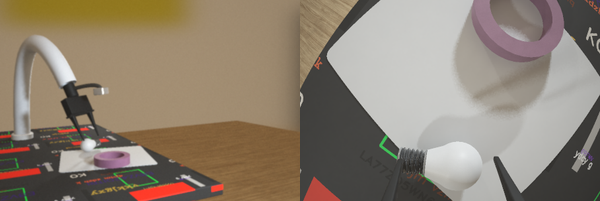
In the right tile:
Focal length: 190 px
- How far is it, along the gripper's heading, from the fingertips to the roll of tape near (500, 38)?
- 68 mm along the approach axis.
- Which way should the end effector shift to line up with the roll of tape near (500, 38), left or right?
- I'd say right.
